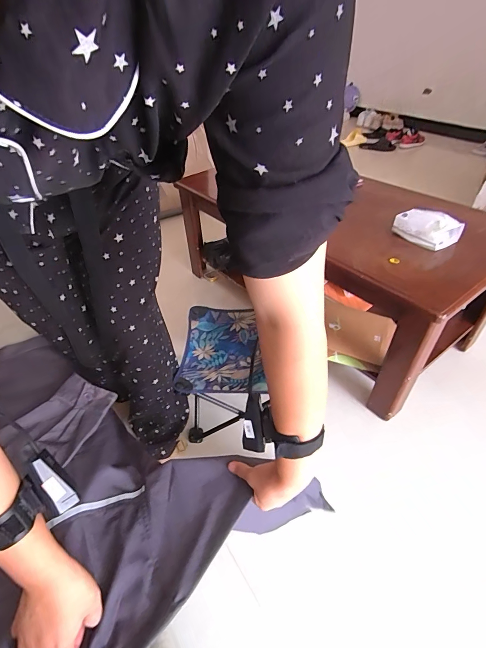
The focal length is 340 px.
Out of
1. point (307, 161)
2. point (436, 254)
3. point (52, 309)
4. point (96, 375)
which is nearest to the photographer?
point (307, 161)

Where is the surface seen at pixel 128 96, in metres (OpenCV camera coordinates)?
(-0.066, -0.130, 0.198)

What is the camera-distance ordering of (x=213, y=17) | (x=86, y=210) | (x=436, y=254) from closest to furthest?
(x=213, y=17) → (x=86, y=210) → (x=436, y=254)

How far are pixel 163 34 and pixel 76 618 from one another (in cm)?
52.0

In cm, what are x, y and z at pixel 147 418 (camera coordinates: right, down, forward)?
(-23.1, 23.0, 79.0)

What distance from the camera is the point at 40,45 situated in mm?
152

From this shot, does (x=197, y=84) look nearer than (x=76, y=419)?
Yes

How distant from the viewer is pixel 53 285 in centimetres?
54.3

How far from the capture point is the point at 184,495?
0.50 m

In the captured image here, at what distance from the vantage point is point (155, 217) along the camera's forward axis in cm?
55.5

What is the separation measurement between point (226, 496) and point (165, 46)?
497mm

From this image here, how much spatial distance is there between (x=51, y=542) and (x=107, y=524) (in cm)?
12.9

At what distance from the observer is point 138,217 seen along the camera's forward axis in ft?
1.71

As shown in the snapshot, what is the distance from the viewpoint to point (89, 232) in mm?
491

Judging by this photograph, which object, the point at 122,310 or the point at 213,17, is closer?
the point at 213,17

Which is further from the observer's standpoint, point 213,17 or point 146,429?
point 146,429

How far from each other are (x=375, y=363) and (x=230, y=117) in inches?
33.20

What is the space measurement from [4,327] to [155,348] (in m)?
0.48

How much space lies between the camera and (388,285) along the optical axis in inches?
31.43

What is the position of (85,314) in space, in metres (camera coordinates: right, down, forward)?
(-0.289, -0.015, 0.609)

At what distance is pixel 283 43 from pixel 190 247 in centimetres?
130.7

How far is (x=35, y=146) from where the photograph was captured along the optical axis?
0.708ft

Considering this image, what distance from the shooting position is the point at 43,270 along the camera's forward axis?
0.52 metres
